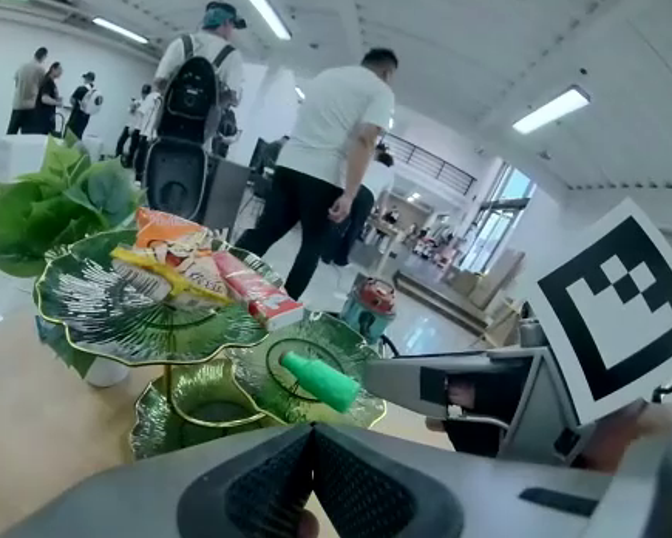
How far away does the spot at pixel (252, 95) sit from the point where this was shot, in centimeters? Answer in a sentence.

The spot at pixel (252, 95) sits 356.4 centimeters from the camera.

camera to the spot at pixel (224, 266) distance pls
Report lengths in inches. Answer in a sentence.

The estimated depth of the spot at pixel (224, 266) from the camera is 6.1 inches.

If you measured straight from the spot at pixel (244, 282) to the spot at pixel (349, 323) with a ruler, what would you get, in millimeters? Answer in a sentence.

The distance of the spot at pixel (244, 282) from the spot at pixel (349, 323) is about 1328 millimeters.

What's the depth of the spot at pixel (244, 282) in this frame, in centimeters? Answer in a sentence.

The spot at pixel (244, 282) sits 14.7 centimeters from the camera.

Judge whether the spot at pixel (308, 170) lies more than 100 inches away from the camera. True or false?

false

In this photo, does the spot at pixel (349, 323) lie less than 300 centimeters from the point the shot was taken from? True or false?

true

